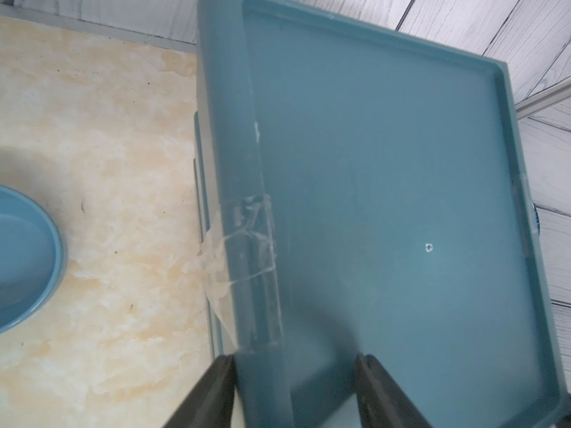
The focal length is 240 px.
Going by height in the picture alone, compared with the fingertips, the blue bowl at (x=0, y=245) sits higher.
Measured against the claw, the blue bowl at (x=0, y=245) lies left.
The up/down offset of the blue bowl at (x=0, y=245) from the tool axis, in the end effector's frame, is 0.03 meters down.
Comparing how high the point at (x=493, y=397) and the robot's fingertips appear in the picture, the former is lower.
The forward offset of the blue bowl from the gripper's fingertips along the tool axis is 0.12 meters.
